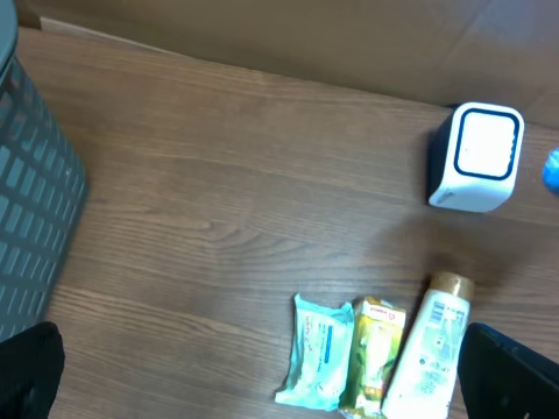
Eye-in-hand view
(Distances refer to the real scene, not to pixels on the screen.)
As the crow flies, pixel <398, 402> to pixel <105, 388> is 345 mm.
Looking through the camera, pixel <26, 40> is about 579 mm away.
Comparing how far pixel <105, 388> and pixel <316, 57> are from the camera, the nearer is pixel <105, 388>.
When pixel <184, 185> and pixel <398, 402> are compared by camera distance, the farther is pixel <184, 185>.
